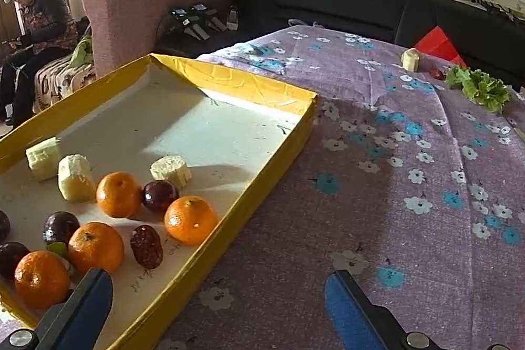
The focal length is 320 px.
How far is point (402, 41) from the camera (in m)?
1.123
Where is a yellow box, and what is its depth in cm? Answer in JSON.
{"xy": [238, 127], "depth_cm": 32.8}
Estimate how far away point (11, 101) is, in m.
2.033
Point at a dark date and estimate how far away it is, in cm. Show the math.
Pixel: (145, 241)
Opposite edges: (139, 225), (154, 268)
Span in the image = sqrt((154 - 139)^2 + (268 - 225)^2) = 46 px
Physical span ≈ 3.0 cm
Distance from the camera = focal length * physical span / span in the image = 320 * 3.0 / 46 = 20.9 cm
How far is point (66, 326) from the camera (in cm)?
7.4
